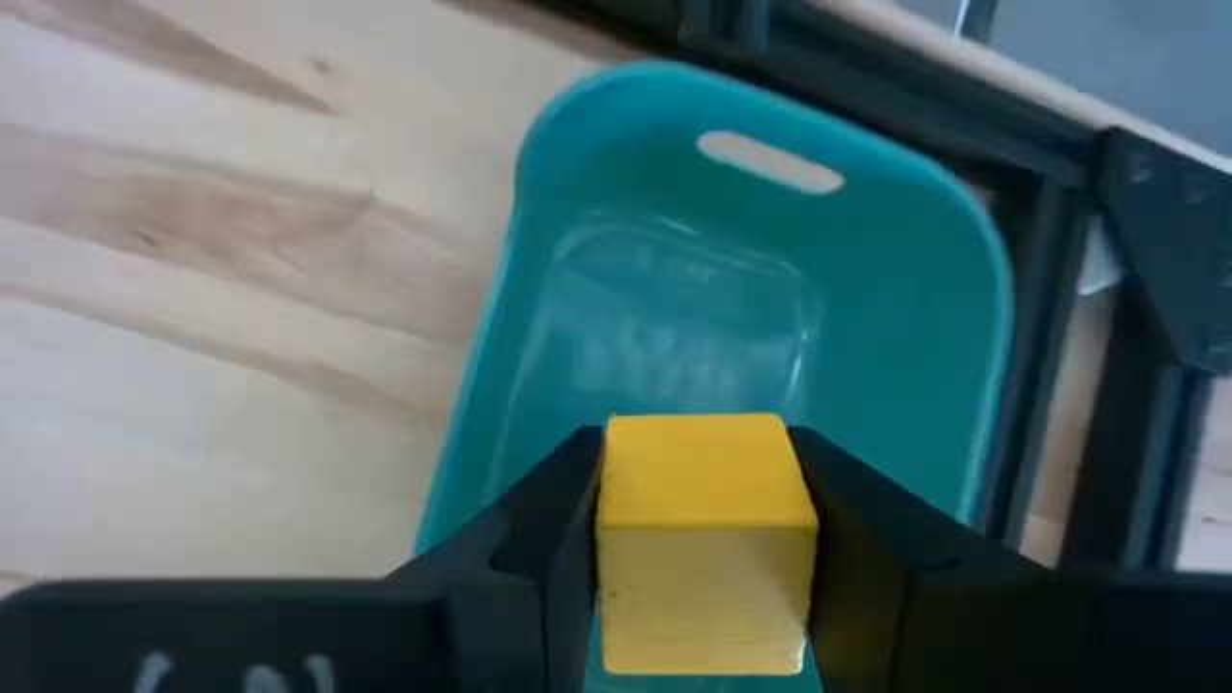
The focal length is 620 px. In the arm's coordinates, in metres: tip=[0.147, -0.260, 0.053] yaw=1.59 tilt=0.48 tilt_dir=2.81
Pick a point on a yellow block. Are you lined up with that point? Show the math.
Yellow block: pixel (703, 505)
Where the gripper would land: (685, 458)
Error right in the picture ≈ -0.004 m
Error up in the picture ≈ -0.004 m
Picture right, in the arm's axes = (cos(yaw), sin(yaw)) = (cos(1.59), sin(1.59)) = (-0.019, 1.000)
Picture up, in the arm's axes = (-sin(yaw), cos(yaw)) = (-1.000, -0.019)
Move = error right × picture right + error up × picture up = -0.004 × (-0.019, 1.000) + (-0.004) × (-1.000, -0.019) = (0.004, -0.004) m
New position = tip + move = (0.147, -0.260) + (0.004, -0.004) = (0.151, -0.264) m
Distance to move = √(0.004² + (-0.004)²) = 0.006 m
Lined up (within 0.02 m)? 0.006 < 0.02, so yes
